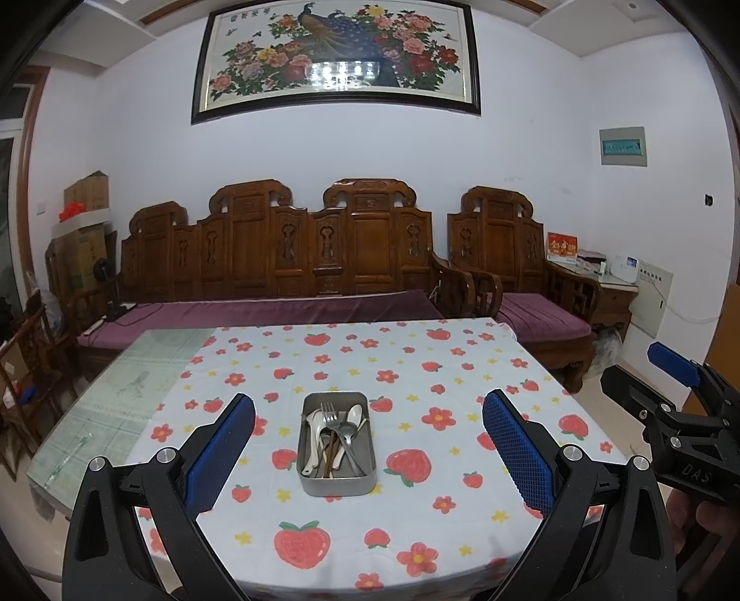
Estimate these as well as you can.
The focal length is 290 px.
<question>For the point at (285,239) and the point at (303,426), whose distance to the camera is larger?
(A) the point at (303,426)
(B) the point at (285,239)</question>
<answer>B</answer>
<question>Which is the more faraway one, the point at (447,90) or the point at (210,340)?
(A) the point at (447,90)
(B) the point at (210,340)</question>
<answer>A</answer>
<question>How far back from the lens is the point at (245,360)?
(A) 121.5 in
(B) 59.7 in
(C) 29.3 in
(D) 14.4 in</question>
<answer>C</answer>
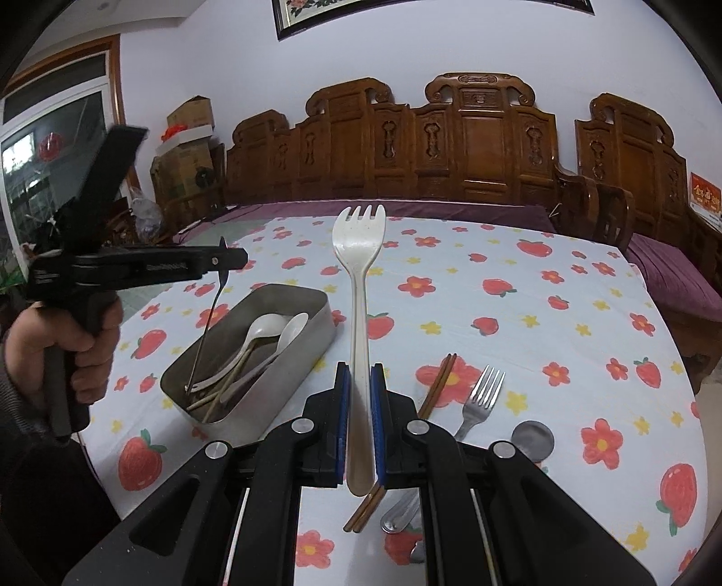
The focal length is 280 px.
<question>For the point at (514,184) and the point at (200,295), whose distance to the camera is larger?
(A) the point at (514,184)
(B) the point at (200,295)</question>
<answer>A</answer>
<question>Which is the more faraway one, the point at (235,99) or the point at (301,346)?
(A) the point at (301,346)
(B) the point at (235,99)</question>
<answer>B</answer>
<question>How far back from the lens is the point at (298,341)?
(A) 10.8 in
(B) 20.0 in
(C) 68.1 in
(D) 36.9 in</question>
<answer>A</answer>
